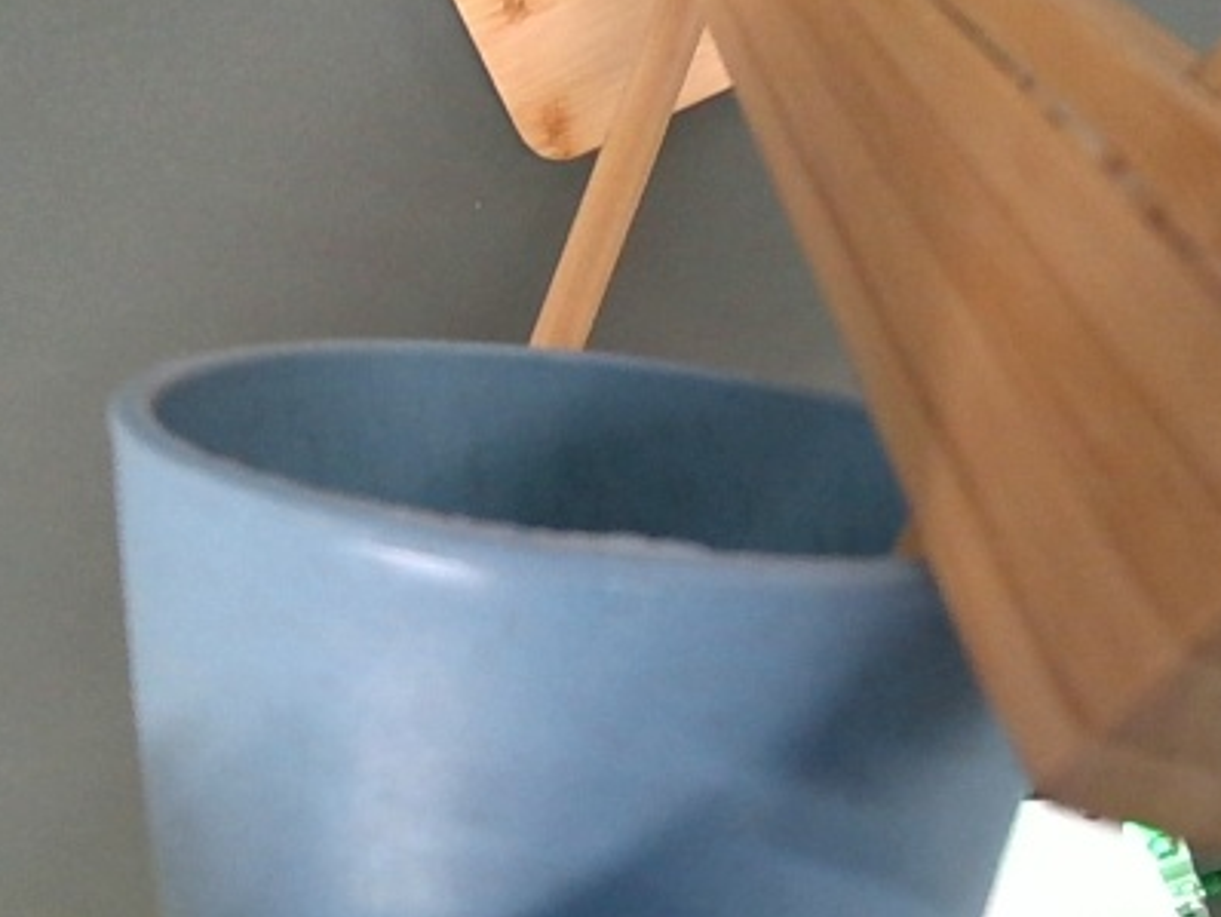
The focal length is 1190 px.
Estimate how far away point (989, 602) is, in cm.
6.4
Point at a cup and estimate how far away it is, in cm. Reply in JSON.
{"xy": [587, 786], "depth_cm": 7.5}
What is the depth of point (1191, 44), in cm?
35.5
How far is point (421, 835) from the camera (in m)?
0.078
